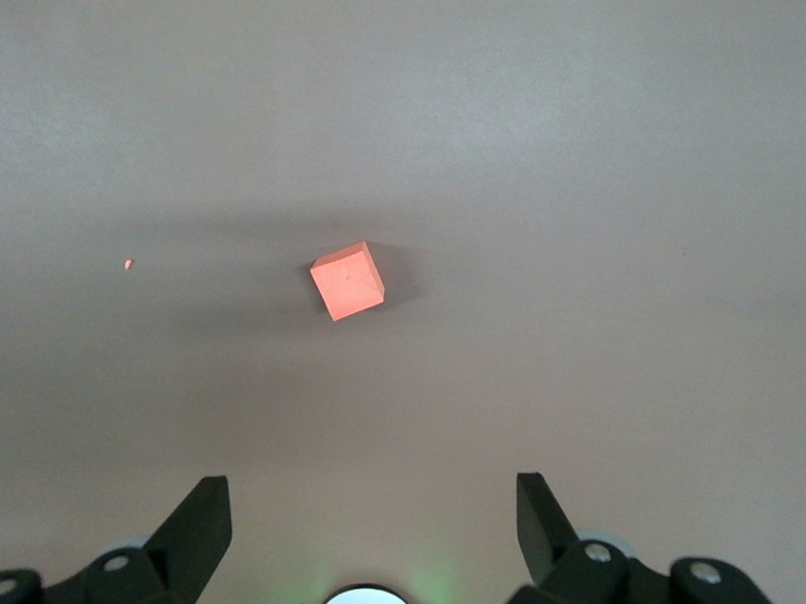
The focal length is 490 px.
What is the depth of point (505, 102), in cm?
52.3
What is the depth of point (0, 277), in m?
0.577
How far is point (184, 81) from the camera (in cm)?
51.8
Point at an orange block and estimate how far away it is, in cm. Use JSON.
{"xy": [345, 276], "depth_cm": 51.6}
